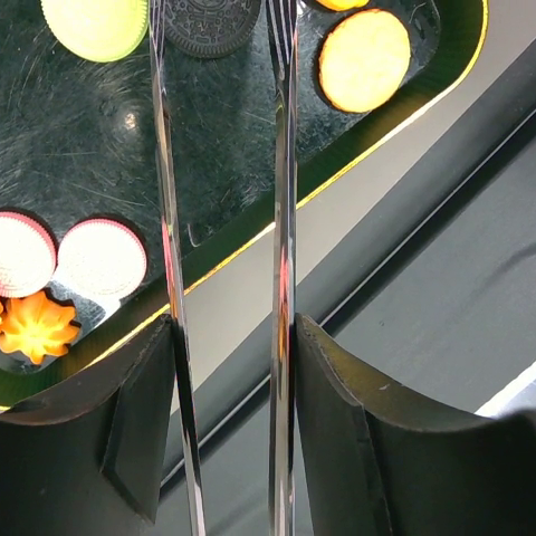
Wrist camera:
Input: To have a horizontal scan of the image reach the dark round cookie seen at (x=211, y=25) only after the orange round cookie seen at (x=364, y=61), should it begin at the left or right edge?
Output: right
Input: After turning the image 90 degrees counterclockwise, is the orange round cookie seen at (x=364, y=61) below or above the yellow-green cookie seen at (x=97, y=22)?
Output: above
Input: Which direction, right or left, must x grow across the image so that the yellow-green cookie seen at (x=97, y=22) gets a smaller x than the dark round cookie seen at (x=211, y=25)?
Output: right
